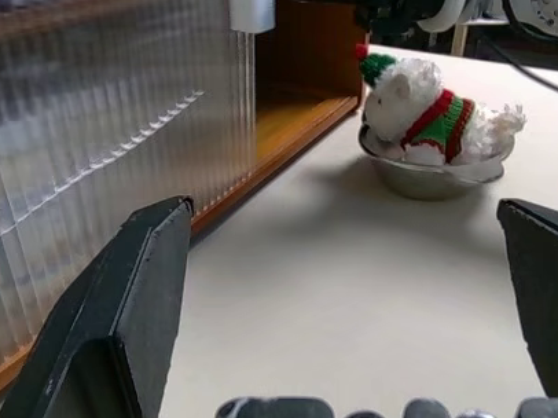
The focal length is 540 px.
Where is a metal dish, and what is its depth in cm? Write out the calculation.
Position in the image: (414, 180)
Endpoints: (371, 160), (500, 176)
Size in the image = sqrt((500 - 371)^2 + (176 - 160)^2) = 130 px
Real size: about 9.7 cm
Depth = focal length * real size / size in the image = 540 * 9.7 / 130 = 40.3 cm
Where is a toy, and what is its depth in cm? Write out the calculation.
Position in the image: (436, 128)
Endpoints: (371, 88), (502, 153)
Size in the image = sqrt((502 - 371)^2 + (153 - 88)^2) = 146 px
Real size: about 11.6 cm
Depth = focal length * real size / size in the image = 540 * 11.6 / 146 = 42.9 cm
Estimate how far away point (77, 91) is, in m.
0.258
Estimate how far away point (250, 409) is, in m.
0.061
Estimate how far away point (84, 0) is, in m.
0.251
